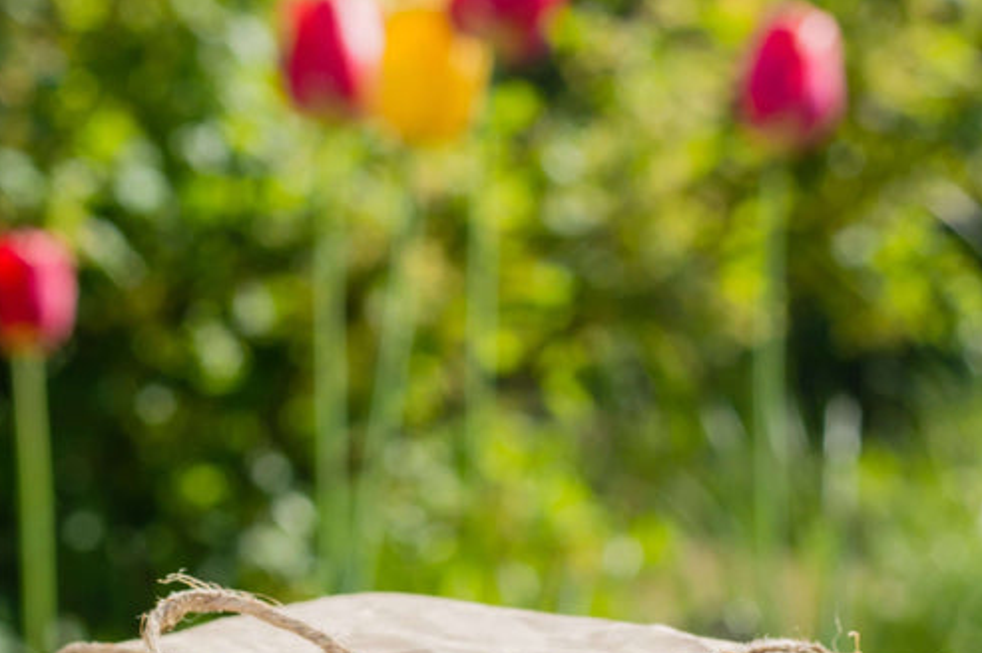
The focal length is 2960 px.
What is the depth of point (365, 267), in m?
1.58
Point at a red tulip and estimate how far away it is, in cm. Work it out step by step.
Position in the image: (795, 78)
Edges: (785, 144), (807, 6)
Span in the image = sqrt((807 - 785)^2 + (144 - 6)^2) = 140 px
Actual span: about 6.1 cm
Distance from the camera = focal length * actual span / span in the image = 2960 * 6.1 / 140 = 129.0 cm
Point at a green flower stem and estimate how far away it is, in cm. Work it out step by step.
Position in the image: (769, 401)
Edges: (765, 632), (777, 162)
Span in the image = sqrt((777 - 765)^2 + (632 - 162)^2) = 470 px
Actual span: about 23.3 cm
Distance from the camera = focal length * actual span / span in the image = 2960 * 23.3 / 470 = 146.7 cm
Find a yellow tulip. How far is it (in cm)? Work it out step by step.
Position in the image: (429, 78)
Edges: (427, 8), (431, 144)
Span in the image = sqrt((431 - 427)^2 + (144 - 8)^2) = 136 px
Actual span: about 6.1 cm
Distance from the camera = focal length * actual span / span in the image = 2960 * 6.1 / 136 = 132.8 cm
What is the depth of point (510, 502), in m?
1.54
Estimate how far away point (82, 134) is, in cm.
151.2
